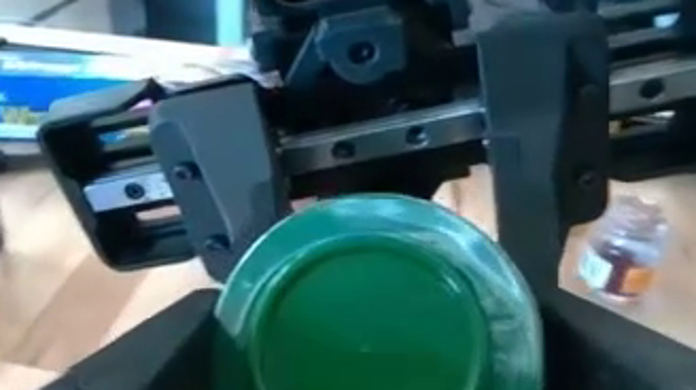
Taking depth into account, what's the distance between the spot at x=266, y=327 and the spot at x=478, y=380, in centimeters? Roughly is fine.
About 3cm

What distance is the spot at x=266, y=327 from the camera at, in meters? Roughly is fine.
About 0.09m

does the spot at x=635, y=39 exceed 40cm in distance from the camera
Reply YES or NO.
NO

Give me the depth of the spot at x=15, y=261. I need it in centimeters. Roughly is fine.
About 41cm

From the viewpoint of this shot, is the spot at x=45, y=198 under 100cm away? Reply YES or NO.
YES

